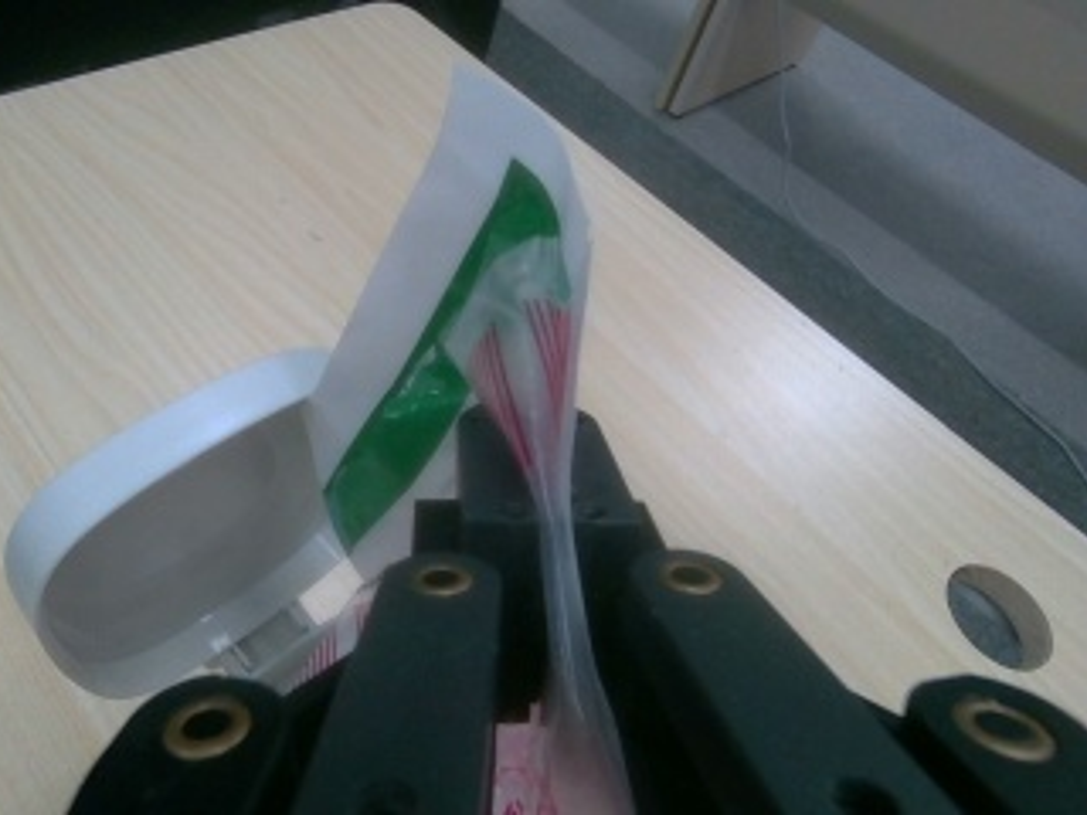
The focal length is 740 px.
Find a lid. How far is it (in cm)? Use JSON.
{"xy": [174, 541], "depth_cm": 13.4}
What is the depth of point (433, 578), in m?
0.07
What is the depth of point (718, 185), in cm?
148.3
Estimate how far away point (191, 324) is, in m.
0.35
